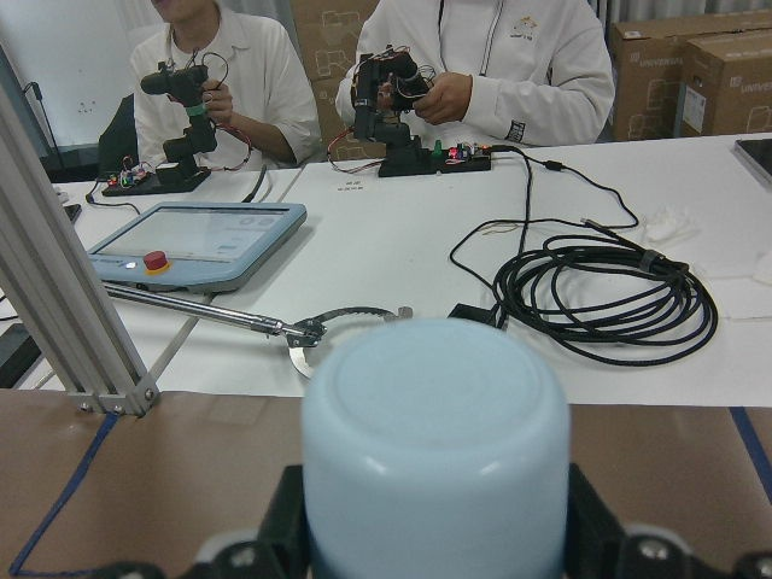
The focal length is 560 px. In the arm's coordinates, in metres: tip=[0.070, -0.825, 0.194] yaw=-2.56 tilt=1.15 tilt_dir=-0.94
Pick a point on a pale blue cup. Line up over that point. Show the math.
Pale blue cup: pixel (434, 448)
Going straight down, the gripper lands at: (429, 491)
Gap right in the image ≈ 0.004 m
Gap up in the image ≈ -0.035 m, after correcting for the viewing angle (in raw pixels, the point is above the landing spot)
Image right, in the arm's axes = (cos(yaw), sin(yaw)) = (cos(-2.56), sin(-2.56)) = (-0.836, -0.549)
Image up, in the arm's axes = (-sin(yaw), cos(yaw)) = (0.549, -0.836)
Move = gap right · image right + gap up · image up = 0.004 · (-0.836, -0.549) + (-0.035) · (0.549, -0.836) = (-0.023, 0.027) m
New position = tip + move = (0.070, -0.825) + (-0.023, 0.027) = (0.047, -0.798) m
Distance to move = √((-0.023)² + 0.027²) = 0.035 m
Already lined up (within 0.02 m)? 0.035 ≥ 0.02, so no
